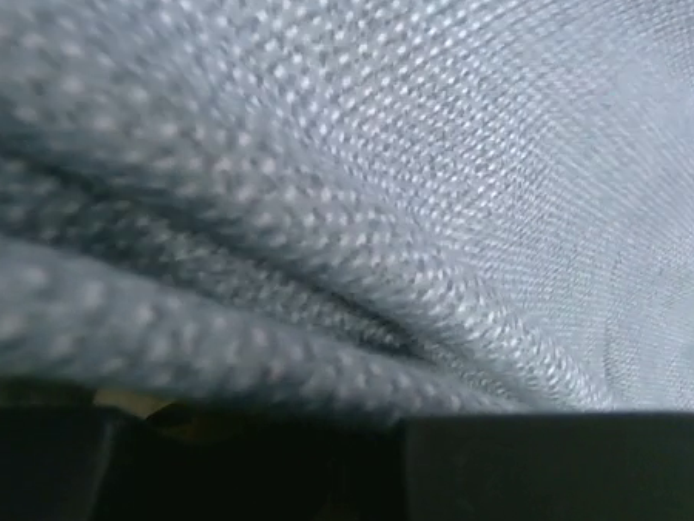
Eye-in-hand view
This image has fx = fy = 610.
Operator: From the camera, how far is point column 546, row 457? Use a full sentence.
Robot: Relative to the camera, point column 546, row 457 sits at a depth of 0.033 m.
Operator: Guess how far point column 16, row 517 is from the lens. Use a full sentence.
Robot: From the lens, point column 16, row 517 is about 0.033 m away.
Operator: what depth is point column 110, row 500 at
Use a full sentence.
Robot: Point column 110, row 500 is at a depth of 0.040 m.
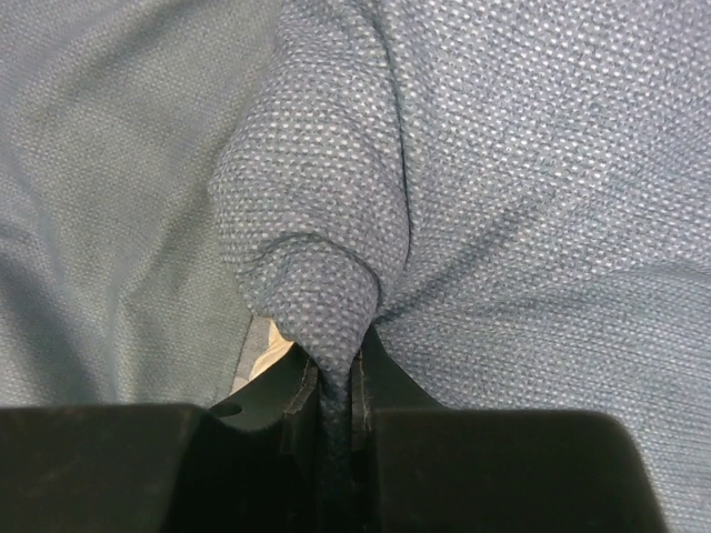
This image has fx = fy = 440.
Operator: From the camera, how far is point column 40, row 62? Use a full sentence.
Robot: Relative to the camera, point column 40, row 62 sits at a depth of 0.157 m.
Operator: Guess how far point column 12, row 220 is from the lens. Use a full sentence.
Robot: From the lens, point column 12, row 220 is about 0.163 m away.
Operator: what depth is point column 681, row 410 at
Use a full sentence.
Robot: Point column 681, row 410 is at a depth of 0.170 m.
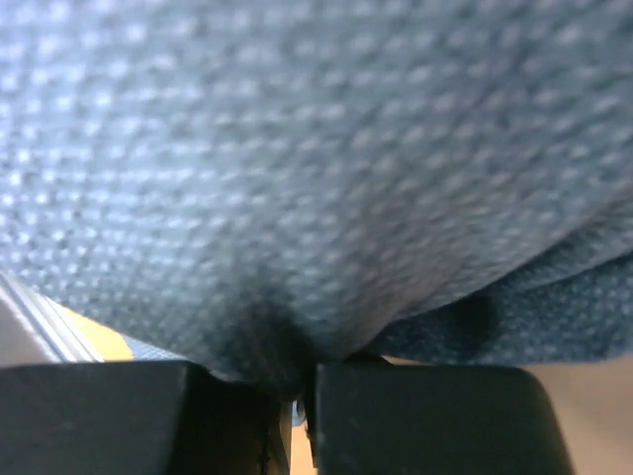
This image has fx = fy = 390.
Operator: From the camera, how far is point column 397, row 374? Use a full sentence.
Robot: Relative to the camera, point column 397, row 374 sits at a depth of 0.034 m.
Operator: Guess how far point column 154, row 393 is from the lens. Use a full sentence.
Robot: From the lens, point column 154, row 393 is about 0.033 m away.
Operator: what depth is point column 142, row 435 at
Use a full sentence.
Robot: Point column 142, row 435 is at a depth of 0.030 m.
